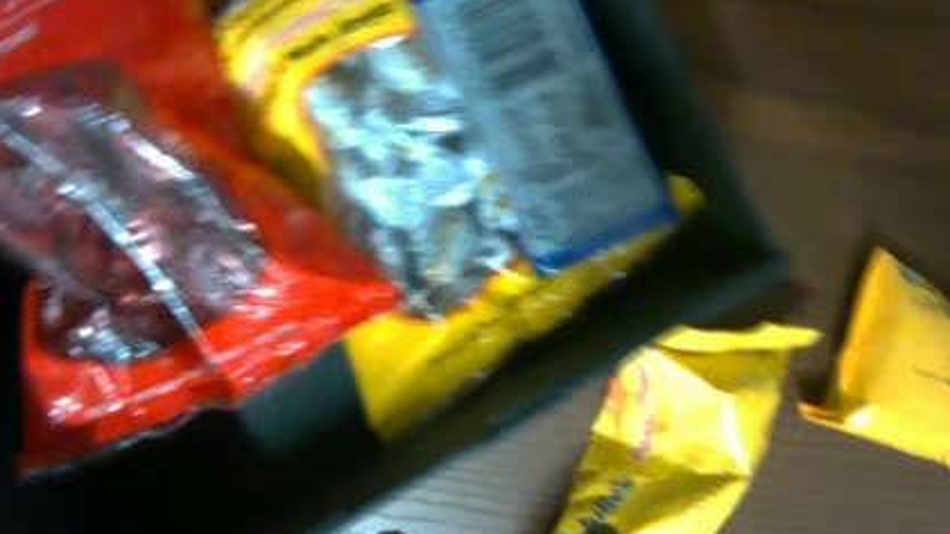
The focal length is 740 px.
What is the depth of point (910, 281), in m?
0.233
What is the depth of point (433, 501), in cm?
25.1
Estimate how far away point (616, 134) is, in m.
0.176
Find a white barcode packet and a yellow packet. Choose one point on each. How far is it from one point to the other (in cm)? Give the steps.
White barcode packet: at (512, 44), depth ≈ 17.3 cm
Yellow packet: at (944, 374), depth ≈ 22.7 cm
Gap across the image ≈ 15.9 cm
Depth gap = 22.7 − 17.3 = 5.4 cm
Straight-line distance = √(gap across the image² + depth gap²) = √(15.9² + 5.4²) = 16.8 cm
